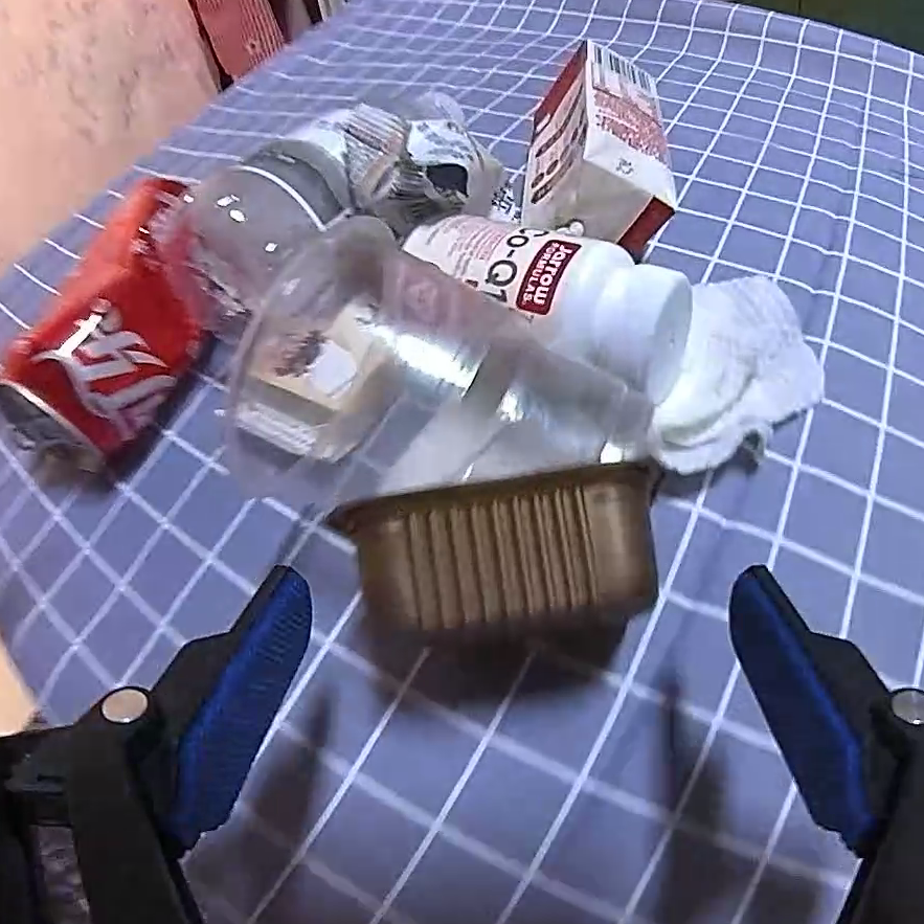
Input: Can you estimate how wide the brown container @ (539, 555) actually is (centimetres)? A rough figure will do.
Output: 3 centimetres
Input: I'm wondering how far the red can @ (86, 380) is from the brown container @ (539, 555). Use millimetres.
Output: 168 millimetres
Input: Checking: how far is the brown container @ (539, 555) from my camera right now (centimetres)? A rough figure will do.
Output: 11 centimetres
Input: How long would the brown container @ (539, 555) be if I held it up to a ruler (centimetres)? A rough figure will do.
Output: 5 centimetres
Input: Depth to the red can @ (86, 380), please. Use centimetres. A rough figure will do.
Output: 18 centimetres
